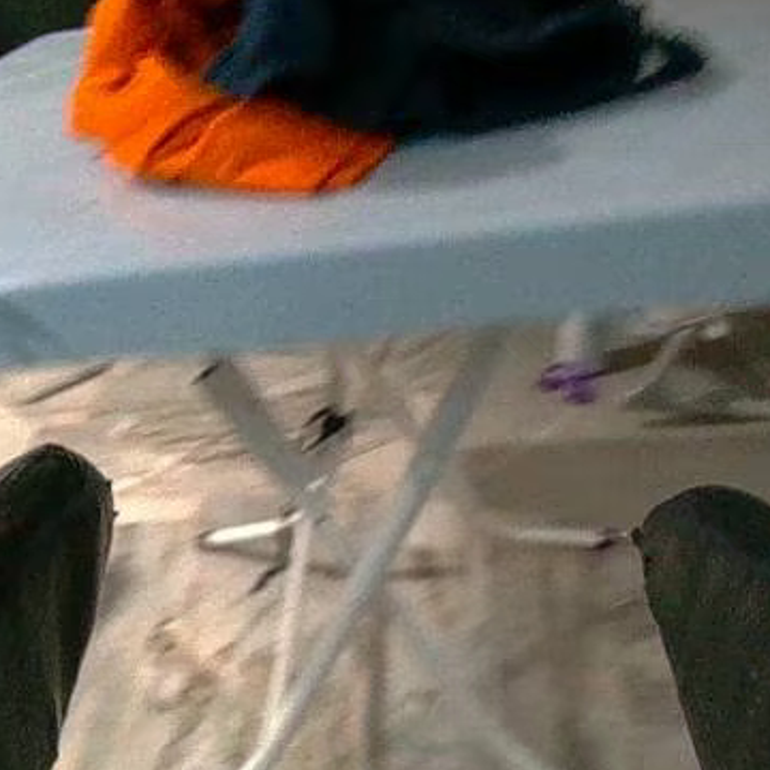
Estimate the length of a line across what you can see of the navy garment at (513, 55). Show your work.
Physical span ≈ 25.4 cm
Opposite edges: (219, 55), (700, 55)
Span in pixels = 700 − 219 = 481 px
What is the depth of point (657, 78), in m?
0.46
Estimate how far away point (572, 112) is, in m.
0.45
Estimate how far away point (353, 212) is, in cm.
38.3
